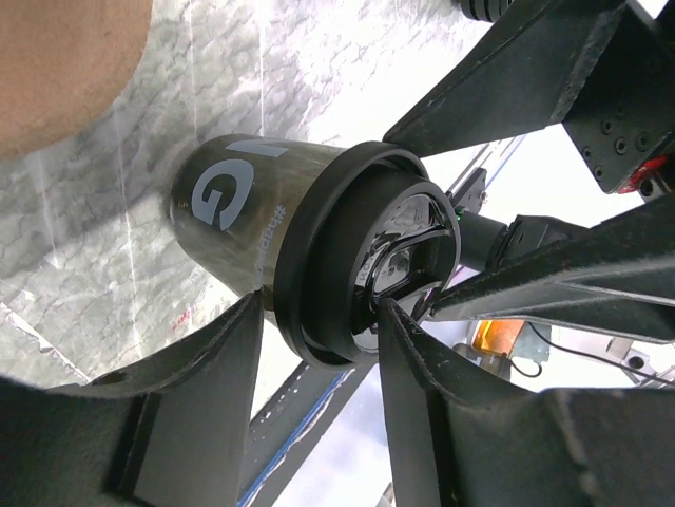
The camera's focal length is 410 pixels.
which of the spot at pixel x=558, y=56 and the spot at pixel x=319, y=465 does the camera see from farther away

My answer is the spot at pixel x=319, y=465.

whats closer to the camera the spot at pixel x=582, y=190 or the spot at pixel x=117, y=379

I'd say the spot at pixel x=117, y=379.

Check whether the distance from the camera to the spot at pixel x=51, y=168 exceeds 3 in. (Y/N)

Y

